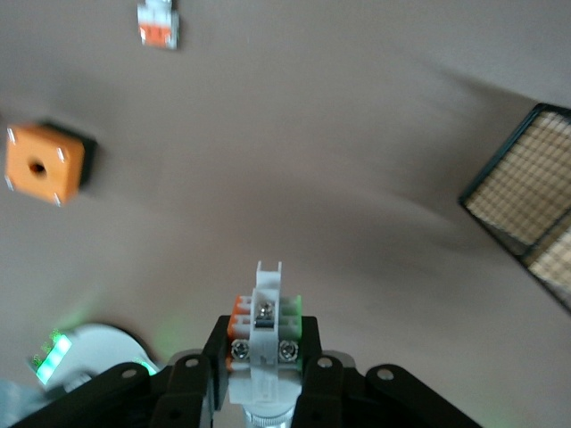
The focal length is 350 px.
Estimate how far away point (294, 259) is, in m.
0.546
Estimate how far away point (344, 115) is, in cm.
44.3
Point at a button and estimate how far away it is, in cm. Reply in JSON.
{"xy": [265, 350], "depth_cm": 13.0}
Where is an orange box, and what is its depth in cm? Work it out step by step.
Position in the image: (45, 164)
Edge pixels: (37, 197), (49, 126)
Span in pixels = sqrt((49 - 37)^2 + (197 - 126)^2) = 72 px
True span: about 9.3 cm
Depth = focal length * true span / span in pixels = 350 * 9.3 / 72 = 45.2 cm
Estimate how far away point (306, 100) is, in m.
0.436
